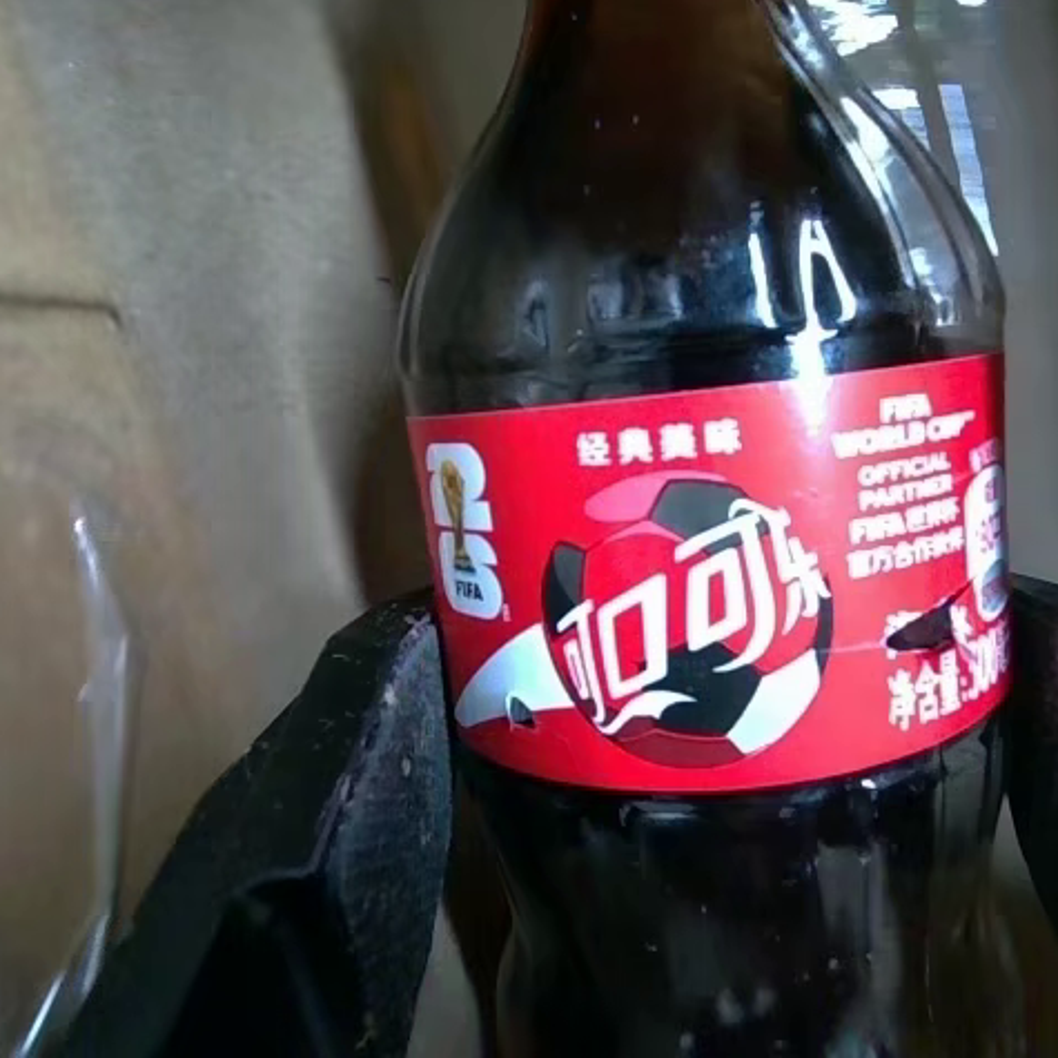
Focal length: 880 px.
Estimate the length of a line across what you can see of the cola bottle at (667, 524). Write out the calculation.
Real span ~ 5.3 cm
Edges: (429, 531), (1004, 516)
Apparent span = sqrt((1004 - 429)**2 + (531 - 516)**2) = 575 px
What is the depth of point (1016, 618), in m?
0.085
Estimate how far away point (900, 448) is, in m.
0.071
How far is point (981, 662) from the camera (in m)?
0.077
